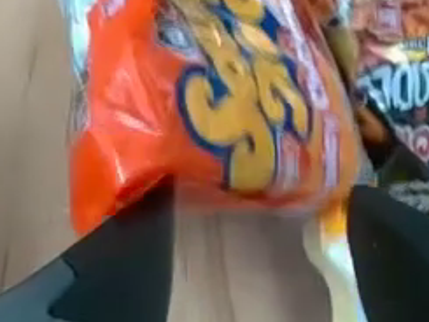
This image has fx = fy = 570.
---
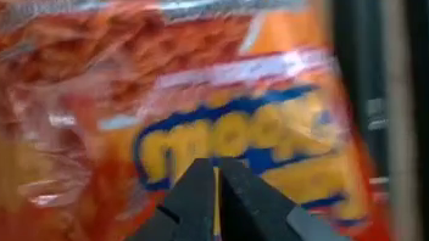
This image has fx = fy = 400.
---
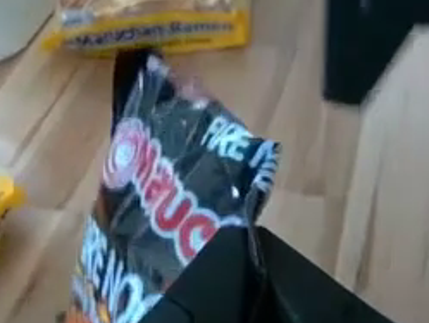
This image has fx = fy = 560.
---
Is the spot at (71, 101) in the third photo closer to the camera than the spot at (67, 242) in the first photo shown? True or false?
False
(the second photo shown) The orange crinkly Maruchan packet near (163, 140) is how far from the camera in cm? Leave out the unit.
12.2
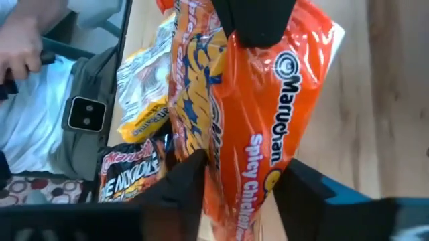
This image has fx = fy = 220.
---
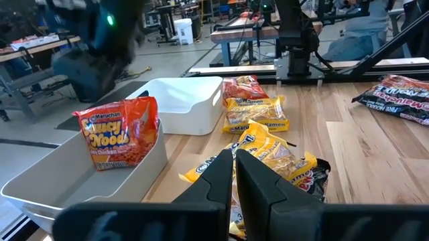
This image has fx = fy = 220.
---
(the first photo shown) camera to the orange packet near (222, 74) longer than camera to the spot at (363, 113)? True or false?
False
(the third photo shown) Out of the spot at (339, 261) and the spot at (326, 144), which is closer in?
spot at (339, 261)
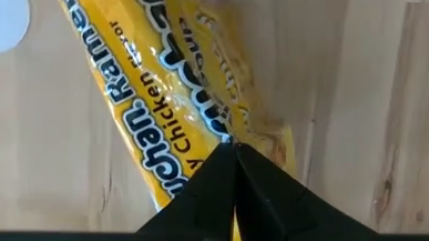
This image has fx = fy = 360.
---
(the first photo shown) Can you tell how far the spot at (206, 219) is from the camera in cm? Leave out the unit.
17.5
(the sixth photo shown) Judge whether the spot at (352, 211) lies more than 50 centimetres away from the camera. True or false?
False
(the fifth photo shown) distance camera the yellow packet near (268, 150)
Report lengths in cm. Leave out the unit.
27.1
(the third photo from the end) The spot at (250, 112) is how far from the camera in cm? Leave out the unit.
6.4
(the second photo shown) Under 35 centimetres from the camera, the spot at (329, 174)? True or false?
True
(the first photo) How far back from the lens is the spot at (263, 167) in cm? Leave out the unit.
12.3
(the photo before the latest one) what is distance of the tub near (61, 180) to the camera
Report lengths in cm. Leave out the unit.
33.6
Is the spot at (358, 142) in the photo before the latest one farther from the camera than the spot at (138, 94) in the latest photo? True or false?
True
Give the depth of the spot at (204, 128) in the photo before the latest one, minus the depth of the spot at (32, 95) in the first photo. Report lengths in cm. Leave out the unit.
28.4
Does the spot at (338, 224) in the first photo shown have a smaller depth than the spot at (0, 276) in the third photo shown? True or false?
True
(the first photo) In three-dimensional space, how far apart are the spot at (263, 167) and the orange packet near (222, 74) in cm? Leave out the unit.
2.2
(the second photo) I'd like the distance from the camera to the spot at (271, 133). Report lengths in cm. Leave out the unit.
13.7
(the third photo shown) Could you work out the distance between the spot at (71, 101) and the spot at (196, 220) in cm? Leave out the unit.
22.7
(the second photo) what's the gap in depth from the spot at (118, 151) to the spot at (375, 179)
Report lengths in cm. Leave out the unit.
7.3
